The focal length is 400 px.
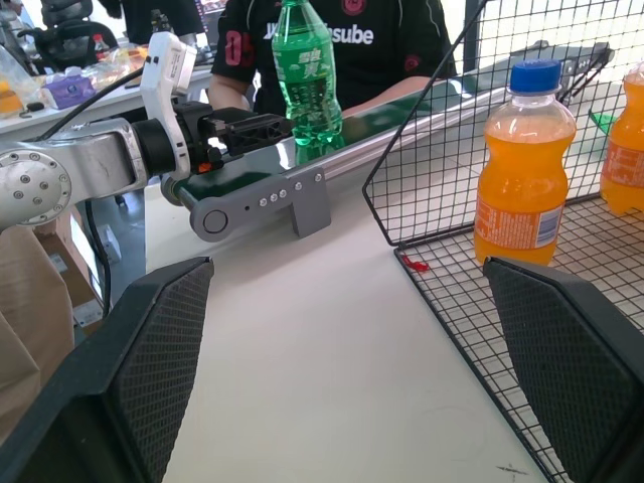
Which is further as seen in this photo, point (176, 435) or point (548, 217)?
point (548, 217)

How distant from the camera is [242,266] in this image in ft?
1.287

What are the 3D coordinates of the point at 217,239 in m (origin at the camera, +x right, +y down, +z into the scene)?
(-0.091, -0.002, 0.358)

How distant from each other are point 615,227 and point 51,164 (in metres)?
0.465

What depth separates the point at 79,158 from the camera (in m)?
0.302

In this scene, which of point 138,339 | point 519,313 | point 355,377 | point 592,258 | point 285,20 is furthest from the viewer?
point 285,20

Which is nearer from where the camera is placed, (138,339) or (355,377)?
(138,339)

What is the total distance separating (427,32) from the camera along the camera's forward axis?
78.4 centimetres

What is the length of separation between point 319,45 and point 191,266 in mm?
357

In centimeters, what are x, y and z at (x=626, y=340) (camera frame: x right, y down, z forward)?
(4.8, 1.6, 6.2)

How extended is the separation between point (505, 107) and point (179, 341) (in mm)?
271

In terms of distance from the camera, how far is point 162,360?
0.230ft

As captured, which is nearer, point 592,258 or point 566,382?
point 566,382

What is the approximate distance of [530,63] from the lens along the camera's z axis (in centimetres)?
25.0

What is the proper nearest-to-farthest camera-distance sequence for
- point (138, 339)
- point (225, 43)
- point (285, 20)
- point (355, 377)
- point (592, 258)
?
point (138, 339) < point (355, 377) < point (592, 258) < point (285, 20) < point (225, 43)

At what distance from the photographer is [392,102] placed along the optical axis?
1.750 ft

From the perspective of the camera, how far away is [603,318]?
0.066 m

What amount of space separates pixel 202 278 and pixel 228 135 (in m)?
0.280

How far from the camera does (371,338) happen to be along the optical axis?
0.292m

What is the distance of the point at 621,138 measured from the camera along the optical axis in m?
0.336

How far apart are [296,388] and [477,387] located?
116 mm

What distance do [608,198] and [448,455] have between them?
295mm

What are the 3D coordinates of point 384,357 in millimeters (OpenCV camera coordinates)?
(45, 81, 276)
